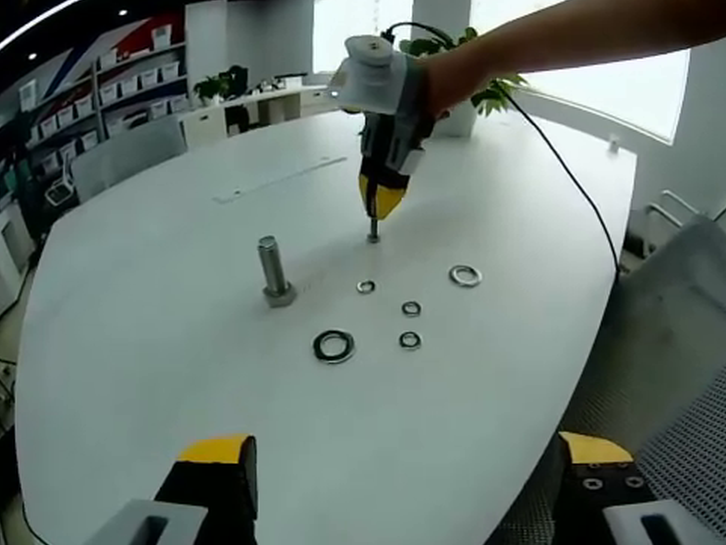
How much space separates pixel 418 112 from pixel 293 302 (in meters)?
0.219

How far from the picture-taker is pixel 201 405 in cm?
21.2

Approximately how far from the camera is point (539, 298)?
0.298 m

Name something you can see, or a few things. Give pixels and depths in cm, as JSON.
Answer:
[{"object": "large bolt", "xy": [272, 270], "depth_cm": 28.4}, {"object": "small bolt", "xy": [373, 234], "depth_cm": 39.0}]

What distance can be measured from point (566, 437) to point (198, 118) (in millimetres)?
2821

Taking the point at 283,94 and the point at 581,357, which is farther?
the point at 283,94

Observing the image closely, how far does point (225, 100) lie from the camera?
2.757 meters

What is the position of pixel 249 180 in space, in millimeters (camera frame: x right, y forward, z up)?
(-231, 602, 188)

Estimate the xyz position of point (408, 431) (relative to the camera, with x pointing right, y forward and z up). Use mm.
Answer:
(29, 196, -107)

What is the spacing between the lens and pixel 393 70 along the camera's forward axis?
9.12 inches

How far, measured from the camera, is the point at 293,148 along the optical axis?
0.787m

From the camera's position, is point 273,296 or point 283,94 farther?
point 283,94

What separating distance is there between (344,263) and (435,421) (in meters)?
0.204

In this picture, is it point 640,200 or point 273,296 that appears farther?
point 640,200

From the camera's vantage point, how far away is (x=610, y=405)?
188 mm

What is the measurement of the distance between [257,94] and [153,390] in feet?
11.081

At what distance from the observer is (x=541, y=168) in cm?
68.7

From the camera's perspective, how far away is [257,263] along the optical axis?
0.363 meters
